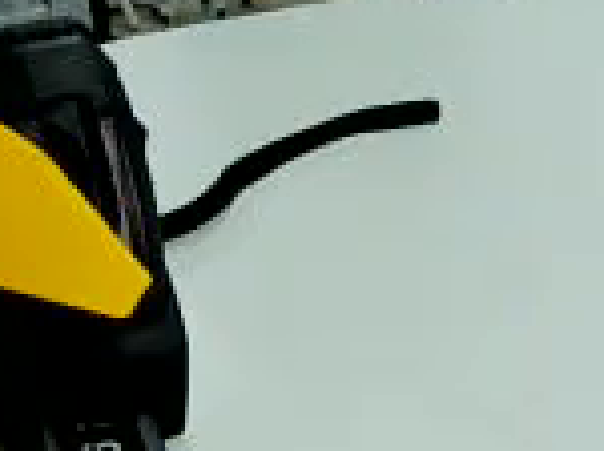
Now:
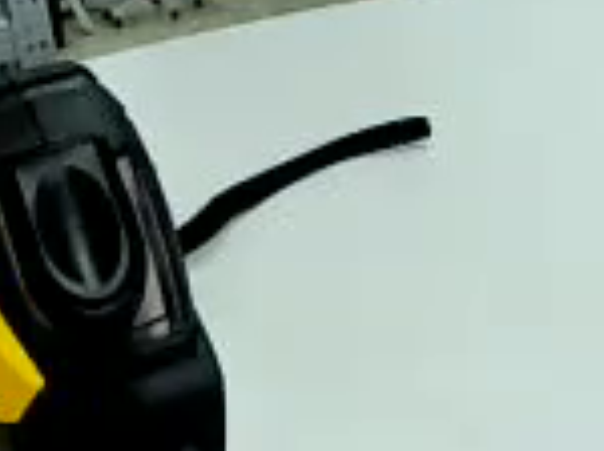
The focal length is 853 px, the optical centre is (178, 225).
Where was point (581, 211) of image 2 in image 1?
[590, 198]
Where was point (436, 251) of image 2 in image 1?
[437, 232]
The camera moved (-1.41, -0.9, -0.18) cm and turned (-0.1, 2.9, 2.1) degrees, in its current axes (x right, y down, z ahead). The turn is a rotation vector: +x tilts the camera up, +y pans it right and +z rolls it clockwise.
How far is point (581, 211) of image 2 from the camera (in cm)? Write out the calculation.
Same point in image 1: (590, 198)
Lens distortion: too large to triangulate
Depth by eye ~ 26.4 cm
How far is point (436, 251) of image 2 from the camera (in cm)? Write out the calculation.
Same point in image 1: (437, 232)
Lens distortion: too large to triangulate
Depth by eye ~ 25.7 cm
